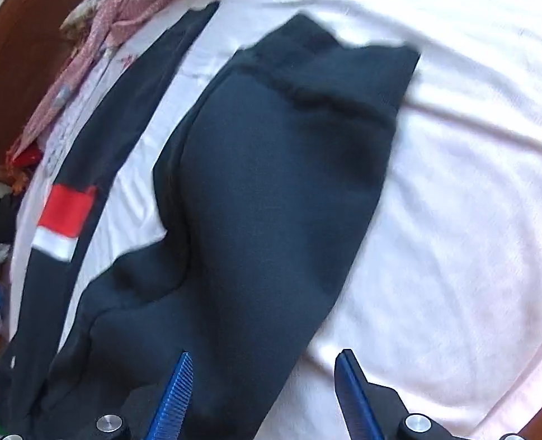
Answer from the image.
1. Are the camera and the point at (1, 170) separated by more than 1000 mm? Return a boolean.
True
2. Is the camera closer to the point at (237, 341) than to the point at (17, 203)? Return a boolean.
True
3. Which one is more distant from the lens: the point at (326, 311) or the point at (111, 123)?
The point at (111, 123).
